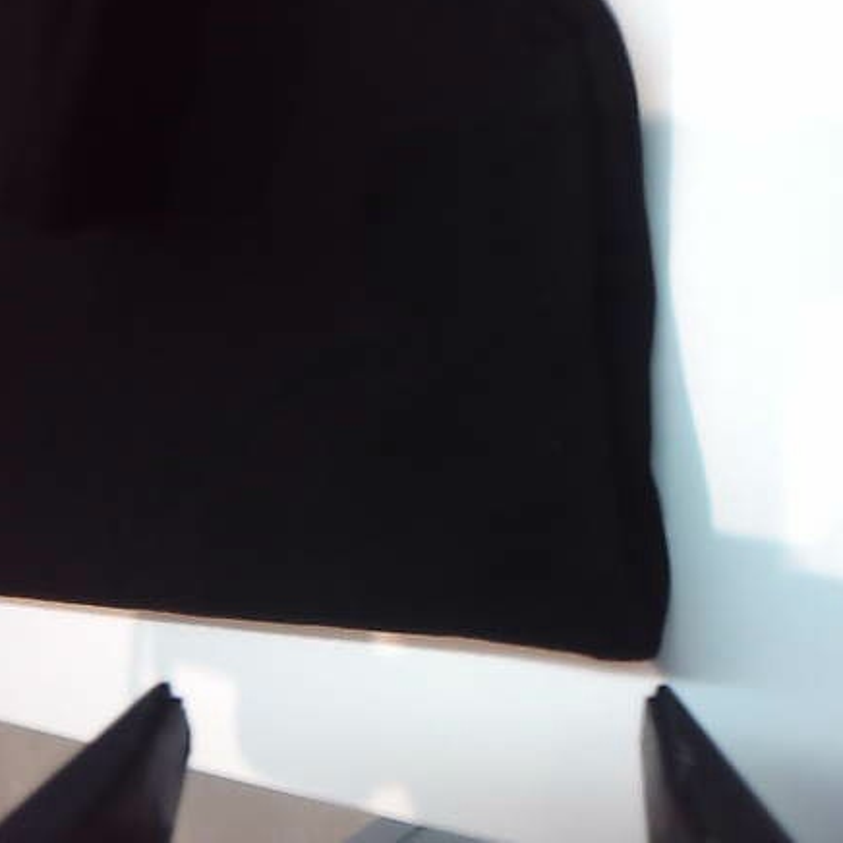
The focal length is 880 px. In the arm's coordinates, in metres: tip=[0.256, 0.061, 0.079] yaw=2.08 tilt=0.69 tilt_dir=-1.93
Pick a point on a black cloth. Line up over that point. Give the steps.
Black cloth: pixel (263, 267)
Going straight down, the gripper lands at: (604, 595)
Gap right in the picture ~ -0.070 m
Gap up in the picture ~ 0.054 m
Picture right, in the arm's axes = (cos(yaw), sin(yaw)) = (cos(2.08), sin(2.08)) = (-0.487, 0.873)
Picture up, in the arm's axes = (-sin(yaw), cos(yaw)) = (-0.873, -0.487)
Move = gap right * picture right + gap up * picture up = -0.070 * (-0.487, 0.873) + 0.054 * (-0.873, -0.487) = (-0.013, -0.087) m
Goal = tip + move = (0.256, 0.061) + (-0.013, -0.087) = (0.243, -0.026) m
Distance to move = sqrt((-0.013)**2 + (-0.087)**2) = 0.088 m
Lined up before the move (within 0.02 m)? 0.088 >= 0.02, so no
